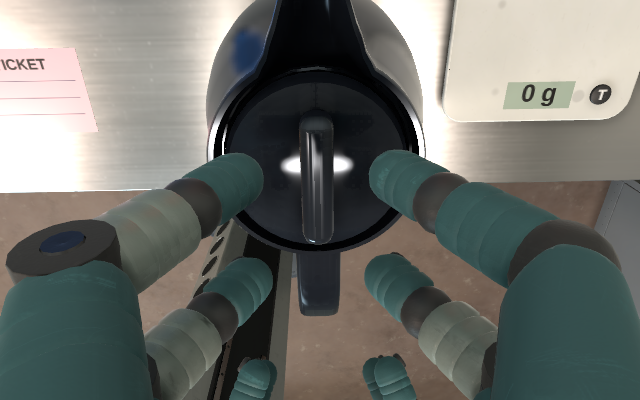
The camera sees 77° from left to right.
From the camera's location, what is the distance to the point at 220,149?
165mm

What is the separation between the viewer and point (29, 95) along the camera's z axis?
369 millimetres

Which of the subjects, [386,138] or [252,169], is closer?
[252,169]

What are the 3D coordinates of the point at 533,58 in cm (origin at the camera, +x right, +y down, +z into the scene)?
(18.2, -12.1, 34.5)

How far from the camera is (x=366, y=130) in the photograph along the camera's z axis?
5.89 inches

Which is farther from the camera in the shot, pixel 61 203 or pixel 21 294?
pixel 61 203

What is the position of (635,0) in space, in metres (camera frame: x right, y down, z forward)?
(0.254, -0.161, 0.325)

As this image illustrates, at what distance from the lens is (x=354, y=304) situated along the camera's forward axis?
5.541 ft

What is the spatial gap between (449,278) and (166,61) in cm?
150.1

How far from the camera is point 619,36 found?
1.110ft

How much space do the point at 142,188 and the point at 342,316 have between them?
142.6cm

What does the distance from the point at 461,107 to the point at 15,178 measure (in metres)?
0.44

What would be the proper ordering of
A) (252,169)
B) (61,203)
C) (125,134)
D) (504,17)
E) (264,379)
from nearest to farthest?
(252,169), (264,379), (504,17), (125,134), (61,203)

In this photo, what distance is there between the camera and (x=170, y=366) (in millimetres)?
97

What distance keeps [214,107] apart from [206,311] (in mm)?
96

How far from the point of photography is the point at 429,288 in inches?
4.65

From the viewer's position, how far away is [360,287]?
1.65 meters

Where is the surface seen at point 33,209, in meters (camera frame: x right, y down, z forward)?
(-1.023, 0.034, 1.445)

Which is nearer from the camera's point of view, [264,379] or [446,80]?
[264,379]

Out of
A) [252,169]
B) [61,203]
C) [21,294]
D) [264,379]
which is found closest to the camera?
[21,294]

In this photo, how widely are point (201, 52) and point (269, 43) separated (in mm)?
243

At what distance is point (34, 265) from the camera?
0.222 ft

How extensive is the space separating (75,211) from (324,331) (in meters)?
1.09
